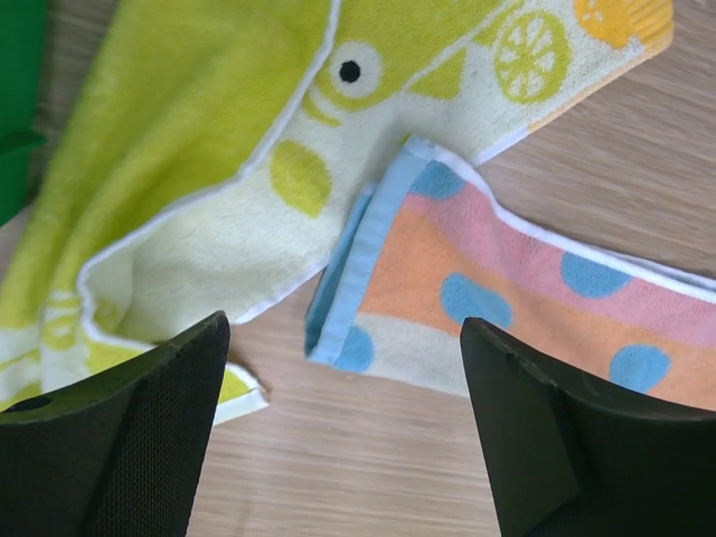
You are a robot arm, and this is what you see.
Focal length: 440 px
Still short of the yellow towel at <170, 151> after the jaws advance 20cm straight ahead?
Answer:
no
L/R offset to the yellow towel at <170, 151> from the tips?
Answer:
The sideways correction needed to align the end effector with the yellow towel at <170, 151> is 7.9cm to the left.
